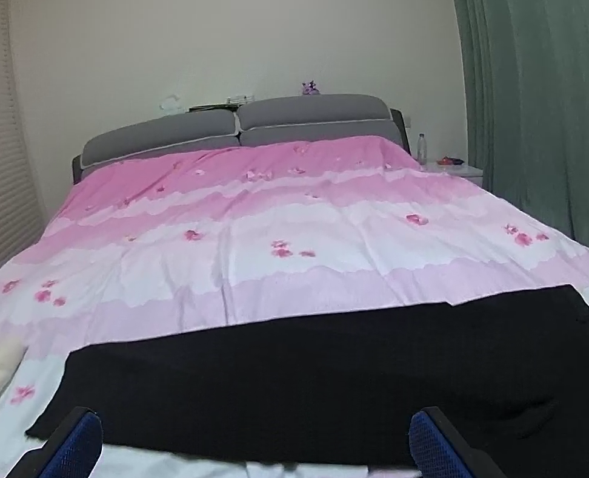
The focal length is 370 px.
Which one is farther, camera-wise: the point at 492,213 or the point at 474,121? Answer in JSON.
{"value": "point at 474,121"}
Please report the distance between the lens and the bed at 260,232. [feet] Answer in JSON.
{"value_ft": 3}
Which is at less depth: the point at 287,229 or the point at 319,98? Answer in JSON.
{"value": "point at 287,229"}
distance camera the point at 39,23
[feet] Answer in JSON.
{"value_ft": 6}
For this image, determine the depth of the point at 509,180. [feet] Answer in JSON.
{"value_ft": 6}
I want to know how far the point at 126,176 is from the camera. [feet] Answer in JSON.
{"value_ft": 5}
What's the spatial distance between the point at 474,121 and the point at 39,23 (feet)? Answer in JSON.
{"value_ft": 10}
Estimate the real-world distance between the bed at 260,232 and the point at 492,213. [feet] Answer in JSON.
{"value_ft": 2}
